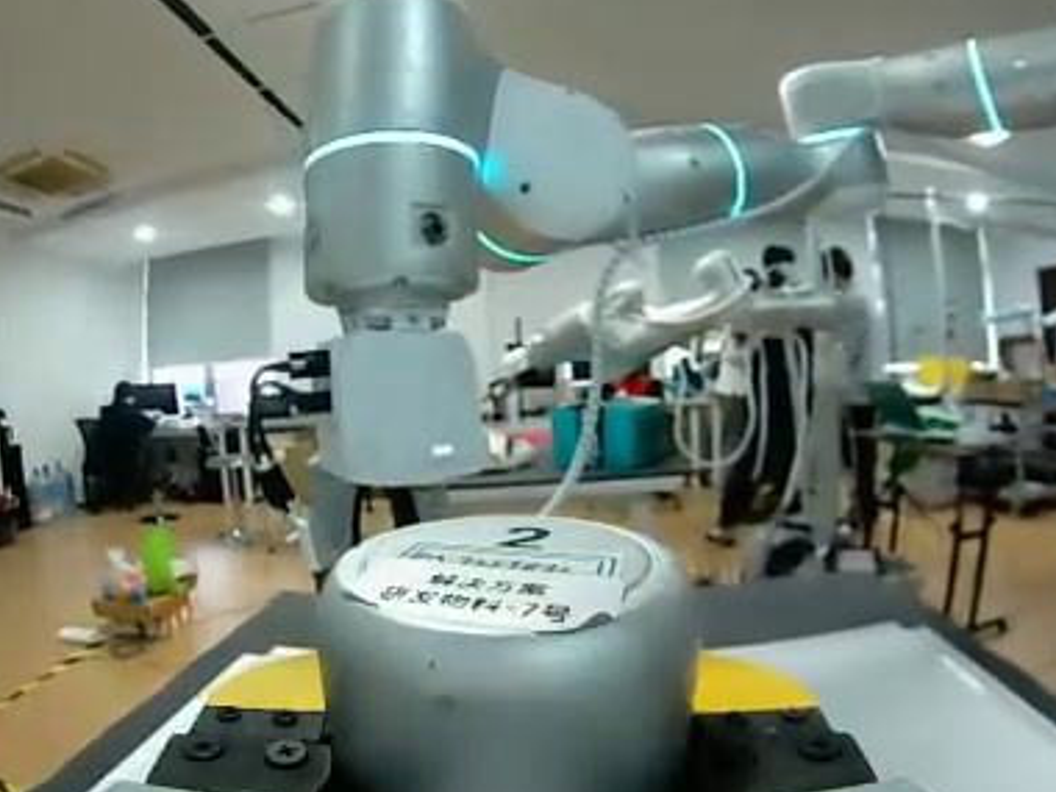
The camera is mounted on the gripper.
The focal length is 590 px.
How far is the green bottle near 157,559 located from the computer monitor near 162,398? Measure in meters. 3.093 m
